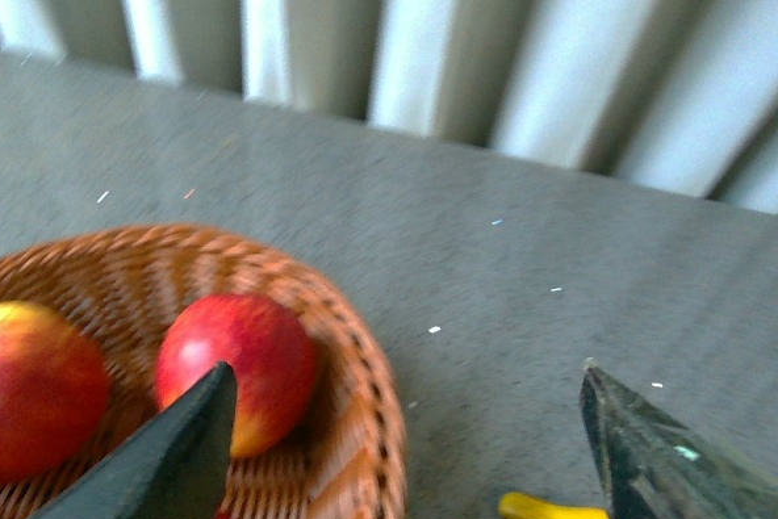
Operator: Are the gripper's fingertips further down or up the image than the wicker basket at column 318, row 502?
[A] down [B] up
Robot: [B]
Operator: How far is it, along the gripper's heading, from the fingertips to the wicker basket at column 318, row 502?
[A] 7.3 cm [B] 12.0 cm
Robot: [A]
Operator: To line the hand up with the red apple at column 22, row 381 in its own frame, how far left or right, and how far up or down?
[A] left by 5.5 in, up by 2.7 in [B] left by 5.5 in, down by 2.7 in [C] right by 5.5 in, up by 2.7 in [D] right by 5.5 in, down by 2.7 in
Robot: [B]
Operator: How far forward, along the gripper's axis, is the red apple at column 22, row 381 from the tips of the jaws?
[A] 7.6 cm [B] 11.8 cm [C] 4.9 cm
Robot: [A]
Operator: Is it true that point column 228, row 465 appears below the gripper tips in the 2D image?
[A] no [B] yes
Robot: [B]
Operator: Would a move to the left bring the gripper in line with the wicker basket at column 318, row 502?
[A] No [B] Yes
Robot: [B]
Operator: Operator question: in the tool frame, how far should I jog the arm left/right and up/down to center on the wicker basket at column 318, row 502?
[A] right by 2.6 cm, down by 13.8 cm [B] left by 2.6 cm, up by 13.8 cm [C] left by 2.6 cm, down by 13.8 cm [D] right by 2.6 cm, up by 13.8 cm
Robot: [C]
